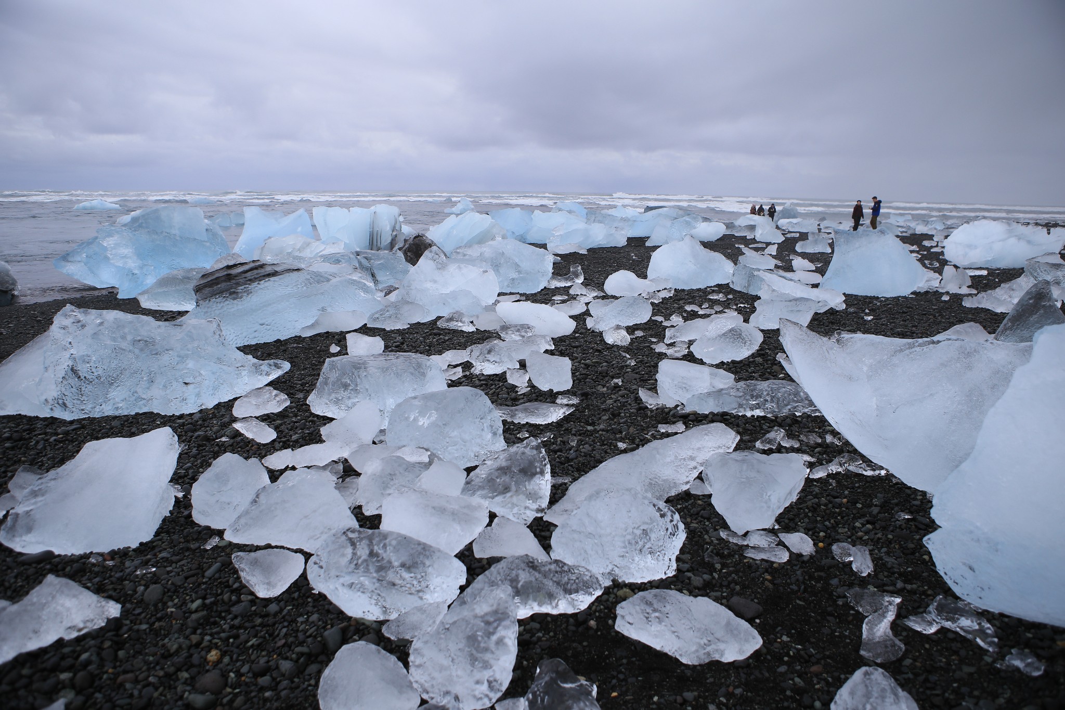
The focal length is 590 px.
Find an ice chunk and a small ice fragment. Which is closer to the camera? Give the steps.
Ice chunk: pixel (904, 394), depth ≈ 266.7 cm
Small ice fragment: pixel (269, 570), depth ≈ 221.3 cm
Compare the depths: 221.3 < 266.7
Closer to the camera: small ice fragment
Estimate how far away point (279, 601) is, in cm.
213.3
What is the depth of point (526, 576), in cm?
209.3
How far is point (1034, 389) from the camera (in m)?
2.081
